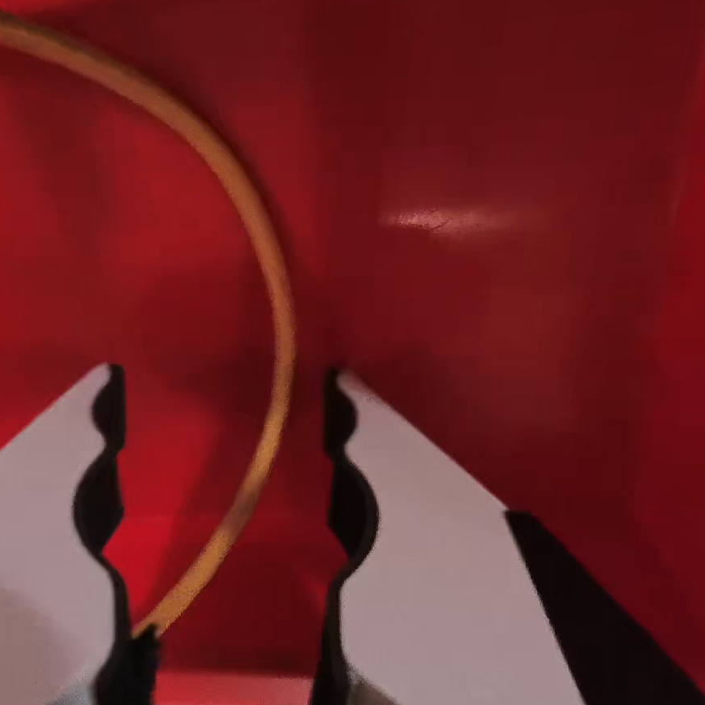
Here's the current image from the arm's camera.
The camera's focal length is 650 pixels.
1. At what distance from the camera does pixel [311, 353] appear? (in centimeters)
15.5 cm
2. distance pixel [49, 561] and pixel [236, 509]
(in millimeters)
63 mm
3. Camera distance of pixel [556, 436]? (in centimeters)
16.4 cm
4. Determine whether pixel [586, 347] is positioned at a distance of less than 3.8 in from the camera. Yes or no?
No
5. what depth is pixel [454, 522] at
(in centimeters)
9.3 cm
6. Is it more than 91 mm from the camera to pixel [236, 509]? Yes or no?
Yes
